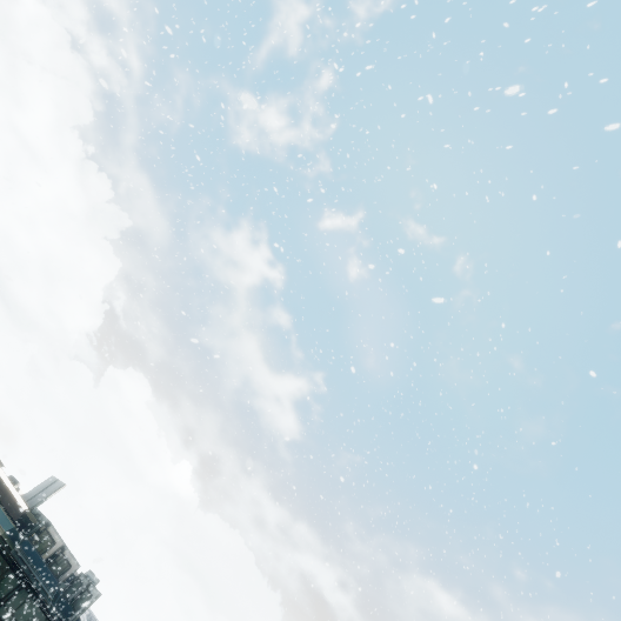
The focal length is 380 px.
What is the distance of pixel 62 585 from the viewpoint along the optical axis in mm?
29706

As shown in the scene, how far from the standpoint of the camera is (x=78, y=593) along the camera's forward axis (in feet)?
72.0

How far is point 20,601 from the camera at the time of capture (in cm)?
1841

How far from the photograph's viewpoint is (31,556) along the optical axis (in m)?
19.0

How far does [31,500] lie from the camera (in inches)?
977

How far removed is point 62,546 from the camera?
21.6m

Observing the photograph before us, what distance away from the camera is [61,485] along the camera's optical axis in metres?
25.3

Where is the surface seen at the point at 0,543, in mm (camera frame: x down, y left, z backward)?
(11914, 15888, -18402)

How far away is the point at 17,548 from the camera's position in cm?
1842

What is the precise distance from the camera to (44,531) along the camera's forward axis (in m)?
21.0
